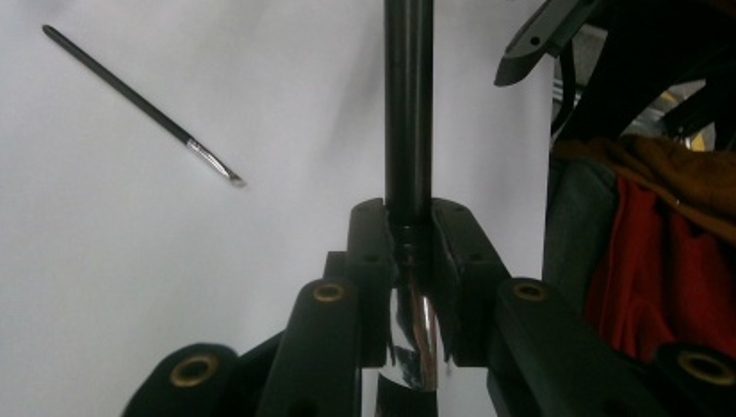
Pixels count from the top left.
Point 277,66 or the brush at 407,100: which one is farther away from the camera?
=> point 277,66
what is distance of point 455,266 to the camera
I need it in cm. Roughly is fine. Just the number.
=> 7
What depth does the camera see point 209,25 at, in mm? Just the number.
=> 247
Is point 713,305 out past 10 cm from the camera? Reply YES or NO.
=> YES.
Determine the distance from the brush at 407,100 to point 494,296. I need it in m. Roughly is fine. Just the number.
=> 0.04
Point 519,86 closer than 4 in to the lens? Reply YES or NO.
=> NO.
